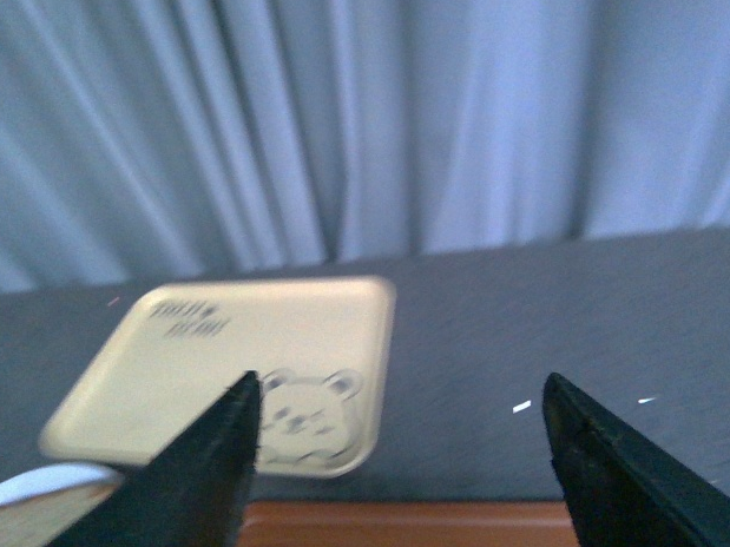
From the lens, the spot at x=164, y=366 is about 0.479 metres away.
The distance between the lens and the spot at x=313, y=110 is 0.463 metres.
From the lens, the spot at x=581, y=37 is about 0.414 metres away.
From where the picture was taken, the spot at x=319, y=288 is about 0.527 metres away.
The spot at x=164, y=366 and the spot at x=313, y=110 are 0.300 metres apart.
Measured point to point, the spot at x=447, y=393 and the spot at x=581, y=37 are 0.334 metres apart.
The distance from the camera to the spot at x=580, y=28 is 0.410 metres.
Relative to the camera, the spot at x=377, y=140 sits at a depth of 0.481 metres.
